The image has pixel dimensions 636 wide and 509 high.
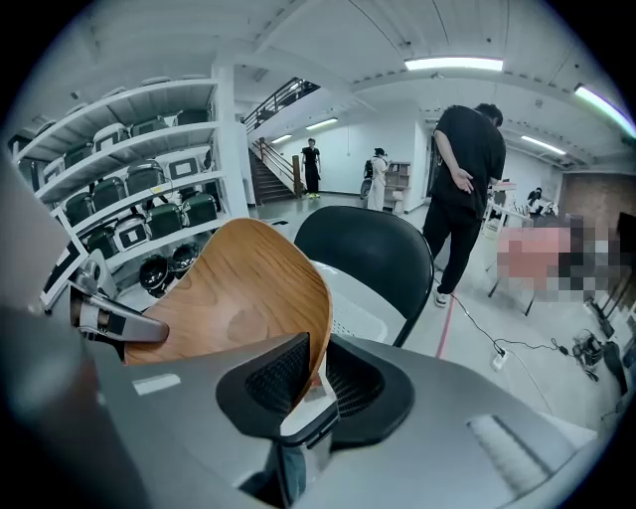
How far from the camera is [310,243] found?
0.487 metres

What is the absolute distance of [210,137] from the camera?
105.3 centimetres

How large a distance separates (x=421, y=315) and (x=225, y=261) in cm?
124.8

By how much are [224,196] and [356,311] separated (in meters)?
1.828

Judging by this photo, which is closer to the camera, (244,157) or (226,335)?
(226,335)

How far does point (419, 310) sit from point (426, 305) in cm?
104.1

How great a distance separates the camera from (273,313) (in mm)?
164

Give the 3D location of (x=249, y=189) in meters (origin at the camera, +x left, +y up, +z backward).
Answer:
(1.681, 1.707, -3.289)

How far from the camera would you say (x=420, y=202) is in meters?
4.219

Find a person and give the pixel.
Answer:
(462, 168)

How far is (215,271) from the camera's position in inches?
7.14

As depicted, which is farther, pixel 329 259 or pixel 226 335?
pixel 329 259

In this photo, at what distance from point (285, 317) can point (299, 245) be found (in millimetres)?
379

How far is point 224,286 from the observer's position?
181 millimetres

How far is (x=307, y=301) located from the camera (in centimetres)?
14.7

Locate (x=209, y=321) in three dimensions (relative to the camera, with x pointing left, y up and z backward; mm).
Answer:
(141, -80, -160)

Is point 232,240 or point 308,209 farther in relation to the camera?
point 308,209

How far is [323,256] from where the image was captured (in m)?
0.459
